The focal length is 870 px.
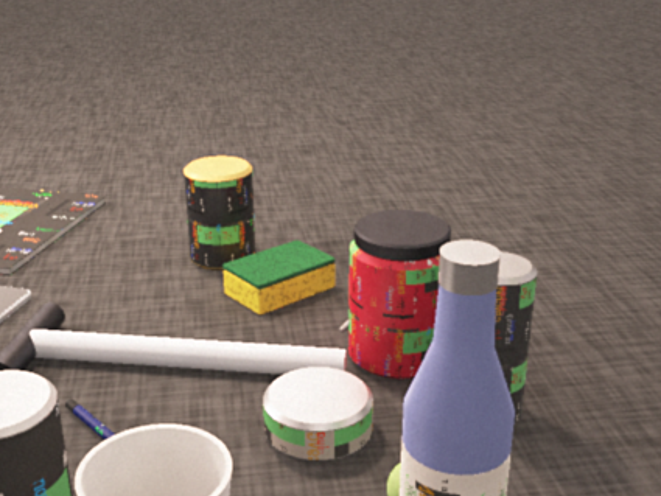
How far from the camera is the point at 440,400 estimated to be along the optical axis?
1.494 ft

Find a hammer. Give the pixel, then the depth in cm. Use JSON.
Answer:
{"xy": [151, 350], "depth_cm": 76.2}

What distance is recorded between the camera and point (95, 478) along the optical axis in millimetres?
496

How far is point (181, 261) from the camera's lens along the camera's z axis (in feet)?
3.212

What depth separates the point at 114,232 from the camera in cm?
105.7

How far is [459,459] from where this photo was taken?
45.9 centimetres

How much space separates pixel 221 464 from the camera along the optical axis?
1.641 ft

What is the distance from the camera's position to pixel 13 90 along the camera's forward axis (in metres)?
1.710

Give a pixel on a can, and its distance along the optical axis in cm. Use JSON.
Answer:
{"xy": [220, 210], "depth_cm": 92.5}
